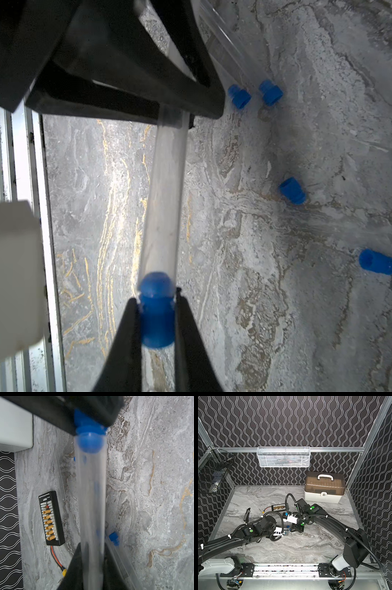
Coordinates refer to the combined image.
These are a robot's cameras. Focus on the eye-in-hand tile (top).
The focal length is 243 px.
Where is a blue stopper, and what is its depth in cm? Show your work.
Position in the image: (158, 319)
Opposite edges: (140, 310), (174, 310)
Span in pixels = 174 − 140 = 34 px
True span ≈ 1.2 cm
Distance from the camera = focal length × true span / span in pixels = 243 × 1.2 / 34 = 8.6 cm
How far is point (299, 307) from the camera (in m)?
0.216
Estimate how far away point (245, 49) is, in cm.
25.0
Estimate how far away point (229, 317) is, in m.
0.227
